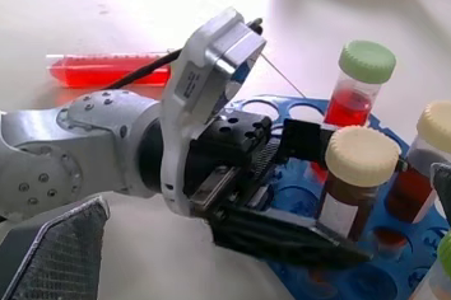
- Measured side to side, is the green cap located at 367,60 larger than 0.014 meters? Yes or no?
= yes
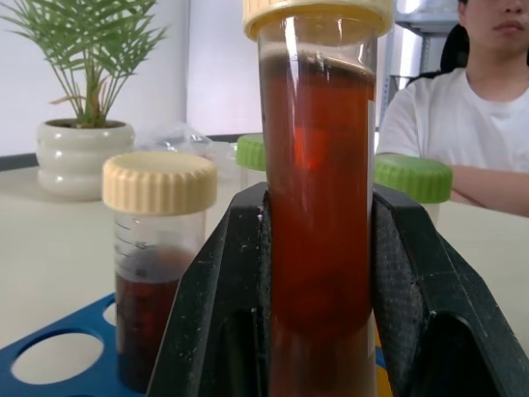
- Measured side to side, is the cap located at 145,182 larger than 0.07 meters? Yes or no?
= no
